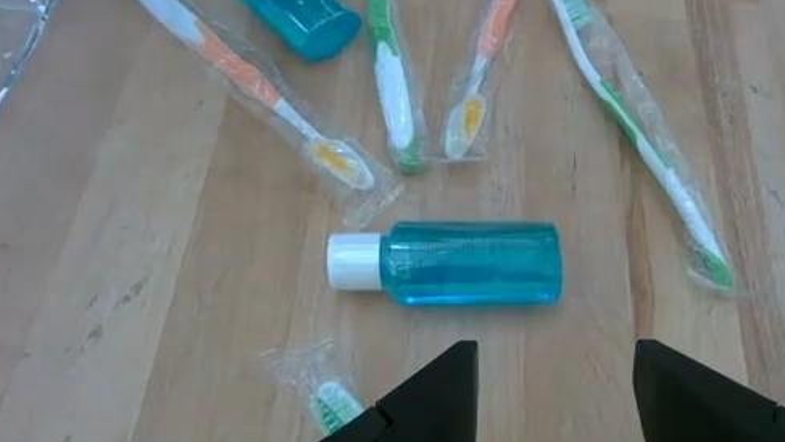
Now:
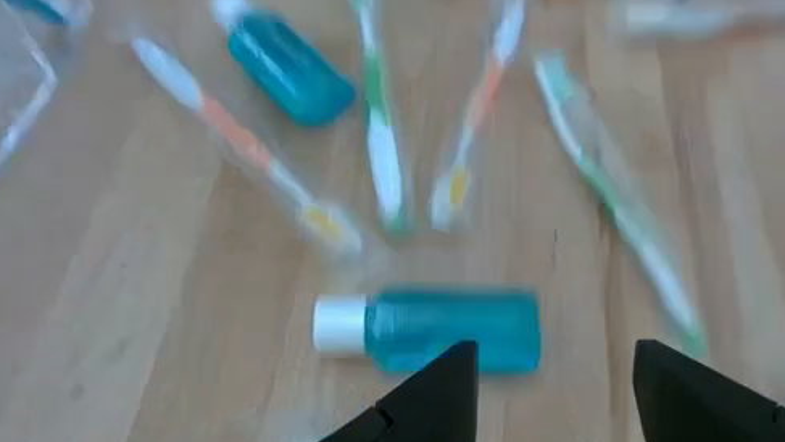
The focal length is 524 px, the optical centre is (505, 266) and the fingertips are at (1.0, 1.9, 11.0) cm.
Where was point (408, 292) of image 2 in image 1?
[423, 226]
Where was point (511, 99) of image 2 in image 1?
[525, 24]
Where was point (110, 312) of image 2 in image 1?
[121, 254]
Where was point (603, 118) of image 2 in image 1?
[623, 42]
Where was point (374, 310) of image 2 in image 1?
[389, 246]
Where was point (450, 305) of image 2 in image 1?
[467, 239]
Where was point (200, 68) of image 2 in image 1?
[197, 1]
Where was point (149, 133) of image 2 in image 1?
[148, 71]
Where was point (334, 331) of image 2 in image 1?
[349, 269]
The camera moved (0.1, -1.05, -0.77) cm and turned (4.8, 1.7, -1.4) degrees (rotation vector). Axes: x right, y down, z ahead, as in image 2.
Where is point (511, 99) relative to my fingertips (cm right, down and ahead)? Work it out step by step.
In image 1: (525, 24)
Lens distortion: small
Corrected for the turn = (525, 24) rotated by (-4.8, -1.7, 1.4) degrees = (514, 76)
Parallax in y = 76 − 99 = -23 px
Pixels from centre = 76 − 266 = -190 px
Depth = (focal length × move down − pixels from centre × move ahead) ÷ parallax = (524 × (-1.05) − (-190) × (-0.77)) ÷ (-23) = (-550.2 − 146.3) ÷ (-23) = -696.5 ÷ (-23) = 30.3 cm
Right of the camera = (x − centre x) × depth ÷ focal length = (511 − 505) × 30.3 ÷ 524 = 0.3 cm
Down from the camera = (y − centre y) × depth ÷ focal length = (99 − 266) × 30.3 ÷ 524 = -9.7 cm
From the fingertips = (right, down, depth) − fingertips = (0.3, -9.7, 30.3) − (1.0, 1.9, 11.0) = (-0.7, -11.6, 19.3) cm
Would closing now pinch that exact spot? no
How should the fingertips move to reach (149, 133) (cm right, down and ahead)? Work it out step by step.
In image 1: (148, 71)
Lens distortion: small
Corrected for the turn = (148, 71) rotated by (-4.8, -1.7, 1.4) degrees = (140, 107)
Parallax in y = 107 − 133 = -26 px
Pixels from centre = 107 − 266 = -159 px
Depth = (focal length × move down − pixels from centre × move ahead) ÷ parallax = (524 × (-1.05) − (-159) × (-0.77)) ÷ (-26) = (-550.2 − 122.43) ÷ (-26) = -672.63 ÷ (-26) = 25.9 cm
Right of the camera ≈ -17.9 cm
Down from the camera ≈ -6.6 cm
From the fingertips = (right, down, depth) − fingertips = (-17.9, -6.6, 25.9) − (1.0, 1.9, 11.0) = (-18.9, -8.5, 14.9) cm
Would closing now pinch that exact spot? no
